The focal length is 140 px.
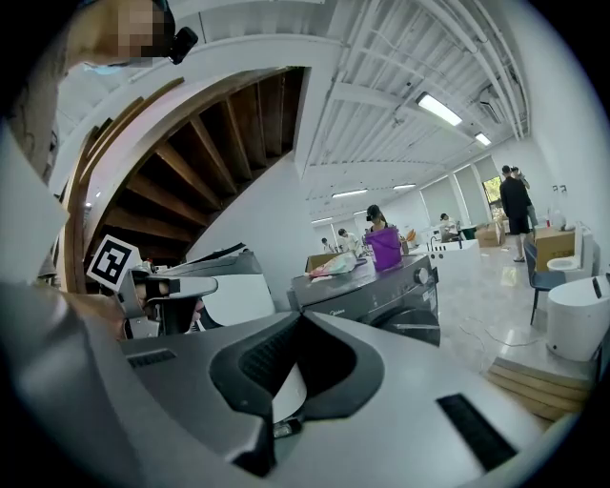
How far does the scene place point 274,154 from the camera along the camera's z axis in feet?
5.96

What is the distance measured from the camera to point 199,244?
1598mm

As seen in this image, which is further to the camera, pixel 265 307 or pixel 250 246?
pixel 250 246

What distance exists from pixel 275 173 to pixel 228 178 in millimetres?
736

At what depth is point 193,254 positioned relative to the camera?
1.57 m

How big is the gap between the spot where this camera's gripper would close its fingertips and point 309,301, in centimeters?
35.0

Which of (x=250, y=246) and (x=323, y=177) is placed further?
(x=323, y=177)

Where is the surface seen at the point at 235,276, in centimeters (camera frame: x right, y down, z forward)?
(-27.2, 13.1, 53.0)

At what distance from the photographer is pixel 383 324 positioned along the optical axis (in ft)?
1.38

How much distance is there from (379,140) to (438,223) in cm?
399.1

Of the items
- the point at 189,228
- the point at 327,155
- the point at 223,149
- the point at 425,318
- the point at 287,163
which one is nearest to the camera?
the point at 425,318

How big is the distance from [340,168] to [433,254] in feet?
8.83

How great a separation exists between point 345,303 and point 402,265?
30.1cm

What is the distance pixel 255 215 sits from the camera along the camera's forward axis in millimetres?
1809

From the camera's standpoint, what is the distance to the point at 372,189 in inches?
166.00

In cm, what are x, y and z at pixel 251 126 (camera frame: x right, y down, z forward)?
(-50.2, -109.5, 108.3)

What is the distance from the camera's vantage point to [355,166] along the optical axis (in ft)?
9.70

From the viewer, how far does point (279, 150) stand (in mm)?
1738

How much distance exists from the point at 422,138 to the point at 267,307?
12.861ft

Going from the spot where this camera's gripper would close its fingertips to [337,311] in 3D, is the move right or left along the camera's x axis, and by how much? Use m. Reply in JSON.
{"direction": "right", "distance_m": 0.109}

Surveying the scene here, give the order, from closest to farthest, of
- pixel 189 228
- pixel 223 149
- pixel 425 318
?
1. pixel 425 318
2. pixel 223 149
3. pixel 189 228

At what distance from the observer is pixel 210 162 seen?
1.01 meters

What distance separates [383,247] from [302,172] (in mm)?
2321

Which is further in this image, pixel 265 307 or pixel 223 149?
pixel 223 149

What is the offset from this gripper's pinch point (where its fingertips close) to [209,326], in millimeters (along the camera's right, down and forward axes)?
(-344, 251, 323)

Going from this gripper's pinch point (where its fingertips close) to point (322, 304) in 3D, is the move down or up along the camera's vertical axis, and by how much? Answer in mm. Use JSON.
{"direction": "down", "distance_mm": 133}

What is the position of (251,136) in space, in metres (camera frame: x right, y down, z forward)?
(-0.544, -1.080, 1.216)
